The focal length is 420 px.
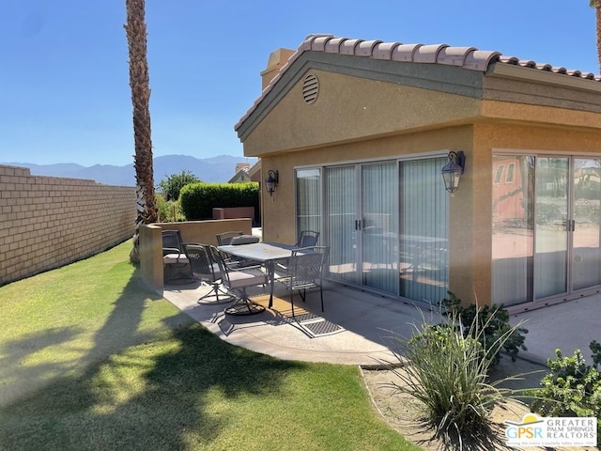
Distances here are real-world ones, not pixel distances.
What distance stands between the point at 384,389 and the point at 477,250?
3051 mm

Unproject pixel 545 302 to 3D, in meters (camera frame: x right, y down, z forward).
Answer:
(4.44, 1.39, 7.63)

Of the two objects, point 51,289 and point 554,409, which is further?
point 51,289

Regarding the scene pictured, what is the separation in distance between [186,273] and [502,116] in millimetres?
8087

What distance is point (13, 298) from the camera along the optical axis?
916 cm

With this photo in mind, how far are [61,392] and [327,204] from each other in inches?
267

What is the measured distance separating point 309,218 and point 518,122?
17.9 ft

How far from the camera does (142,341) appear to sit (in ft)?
20.5

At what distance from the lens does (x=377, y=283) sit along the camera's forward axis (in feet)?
28.9

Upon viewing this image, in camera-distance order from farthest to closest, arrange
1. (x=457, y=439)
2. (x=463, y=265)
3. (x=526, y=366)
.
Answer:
(x=463, y=265) → (x=526, y=366) → (x=457, y=439)

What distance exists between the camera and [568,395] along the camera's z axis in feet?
12.0

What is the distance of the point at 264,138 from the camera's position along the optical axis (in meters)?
11.3

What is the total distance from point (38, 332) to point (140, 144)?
7932 millimetres

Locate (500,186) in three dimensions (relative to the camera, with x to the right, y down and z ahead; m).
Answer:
(3.25, -0.64, 6.86)

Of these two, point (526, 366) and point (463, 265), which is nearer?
point (526, 366)

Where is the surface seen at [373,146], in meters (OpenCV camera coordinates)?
(1.46, -1.59, 8.43)

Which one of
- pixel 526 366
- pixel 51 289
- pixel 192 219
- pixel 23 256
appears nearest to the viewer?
pixel 526 366

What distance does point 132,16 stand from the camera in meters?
12.9

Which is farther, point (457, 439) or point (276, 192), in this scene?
point (276, 192)

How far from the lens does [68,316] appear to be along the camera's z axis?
7711mm

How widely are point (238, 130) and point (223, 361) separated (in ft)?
27.6

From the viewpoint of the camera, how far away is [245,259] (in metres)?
9.29

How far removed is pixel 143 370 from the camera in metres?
5.18
